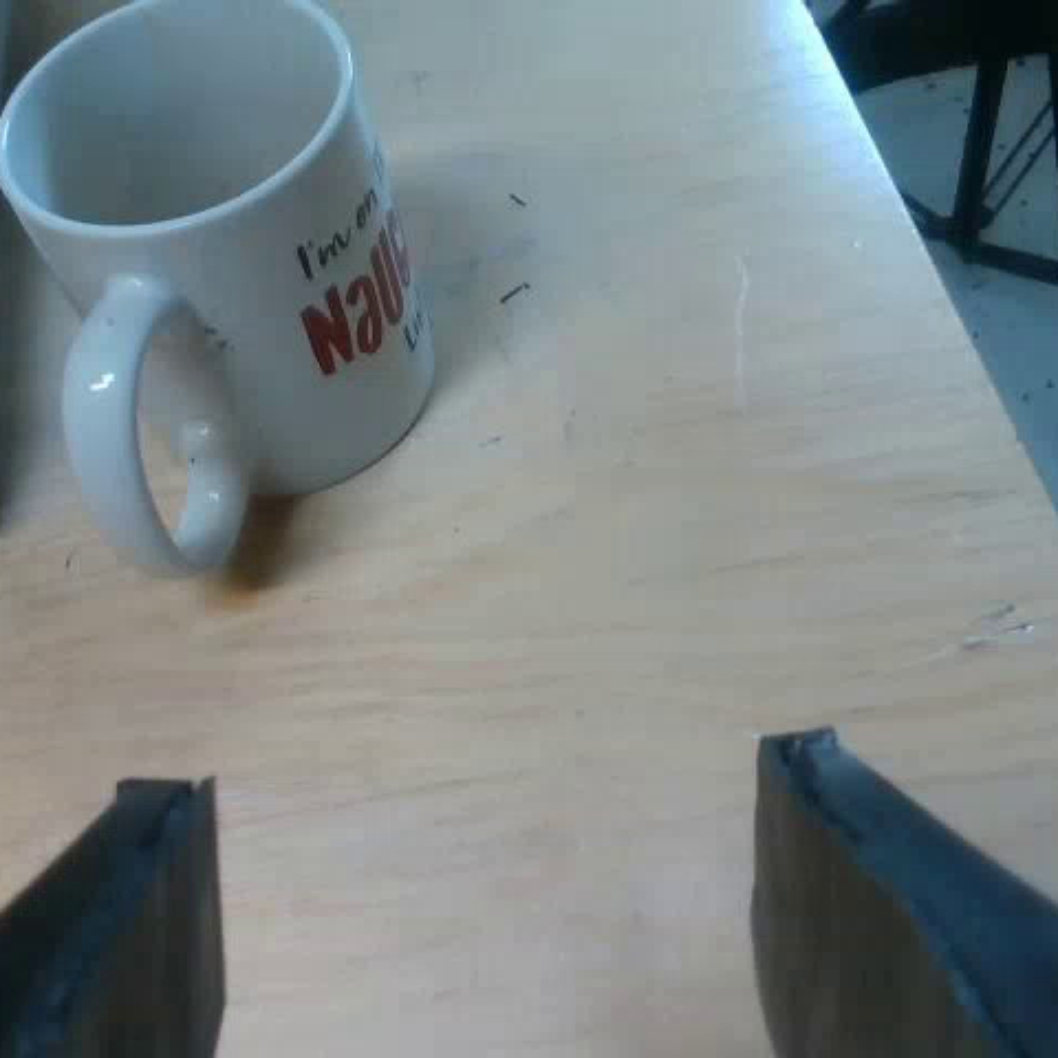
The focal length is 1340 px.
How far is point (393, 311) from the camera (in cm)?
32.9
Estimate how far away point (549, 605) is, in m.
0.32
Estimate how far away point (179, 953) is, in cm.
10.9
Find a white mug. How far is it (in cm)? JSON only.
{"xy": [223, 265], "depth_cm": 28.4}
